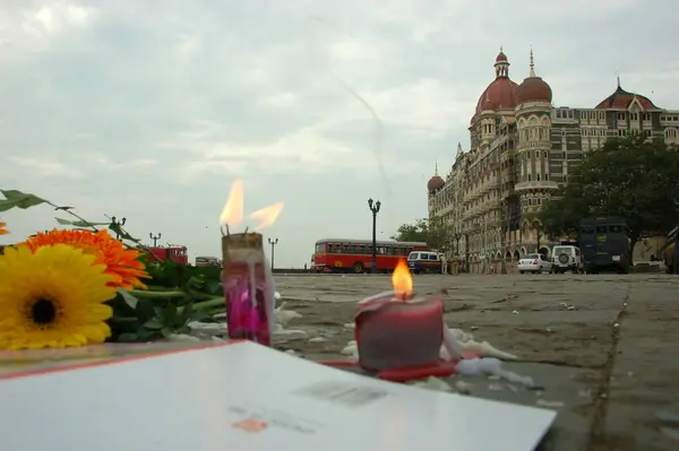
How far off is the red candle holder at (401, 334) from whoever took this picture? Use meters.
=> 0.720 m.
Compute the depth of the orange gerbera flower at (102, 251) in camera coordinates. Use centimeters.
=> 73.7 cm.
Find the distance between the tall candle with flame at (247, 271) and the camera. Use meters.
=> 0.725 m.
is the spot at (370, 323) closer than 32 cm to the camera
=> Nope.
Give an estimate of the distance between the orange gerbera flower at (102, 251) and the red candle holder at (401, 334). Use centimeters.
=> 25.8 cm.
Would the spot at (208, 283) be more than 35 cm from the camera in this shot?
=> Yep.
